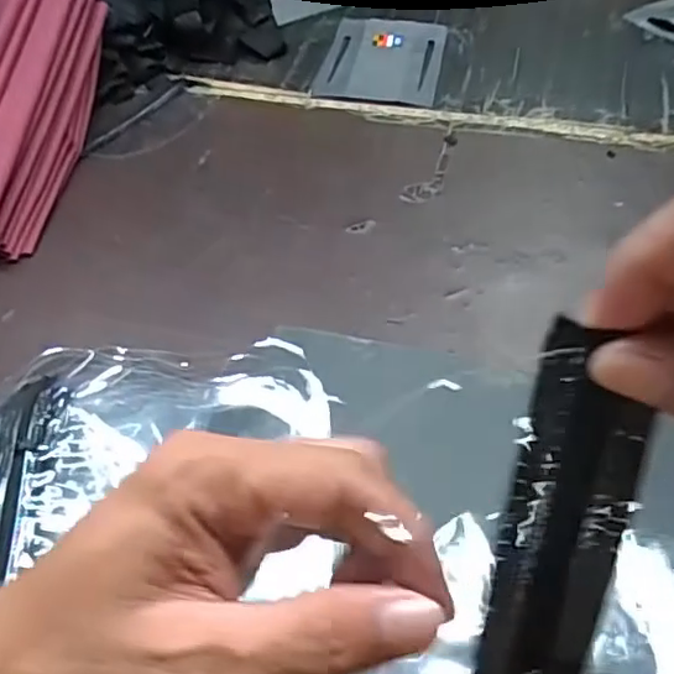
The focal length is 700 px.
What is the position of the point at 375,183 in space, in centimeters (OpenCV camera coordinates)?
(4.6, -18.5, 84.0)

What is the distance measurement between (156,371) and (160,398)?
2.4 cm

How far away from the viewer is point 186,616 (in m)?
0.164

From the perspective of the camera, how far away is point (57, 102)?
2.840 ft

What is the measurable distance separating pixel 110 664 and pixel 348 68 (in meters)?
1.044

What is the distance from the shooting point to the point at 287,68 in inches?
42.84

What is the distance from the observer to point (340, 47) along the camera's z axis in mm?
1113

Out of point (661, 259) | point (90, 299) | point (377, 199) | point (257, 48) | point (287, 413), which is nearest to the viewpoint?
point (661, 259)

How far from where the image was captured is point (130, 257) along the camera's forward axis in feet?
2.584

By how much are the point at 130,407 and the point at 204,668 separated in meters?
0.473

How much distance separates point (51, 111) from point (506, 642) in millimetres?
858

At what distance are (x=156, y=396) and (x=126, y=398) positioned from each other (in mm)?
25

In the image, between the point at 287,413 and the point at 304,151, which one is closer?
the point at 287,413

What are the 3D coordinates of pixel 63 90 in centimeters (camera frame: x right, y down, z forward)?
(-34.4, -31.0, 87.8)

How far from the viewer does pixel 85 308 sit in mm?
739

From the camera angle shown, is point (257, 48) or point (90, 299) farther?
point (257, 48)

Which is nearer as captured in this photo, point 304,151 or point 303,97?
point 304,151

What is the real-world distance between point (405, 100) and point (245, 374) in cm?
58.7

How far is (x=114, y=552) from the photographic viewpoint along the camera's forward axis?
0.565 feet

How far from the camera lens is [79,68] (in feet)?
2.975

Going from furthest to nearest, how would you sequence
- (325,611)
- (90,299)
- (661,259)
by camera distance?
(90,299) → (325,611) → (661,259)

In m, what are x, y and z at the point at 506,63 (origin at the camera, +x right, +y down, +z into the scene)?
(0.263, -0.424, 1.083)

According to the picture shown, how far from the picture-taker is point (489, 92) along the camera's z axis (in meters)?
1.033
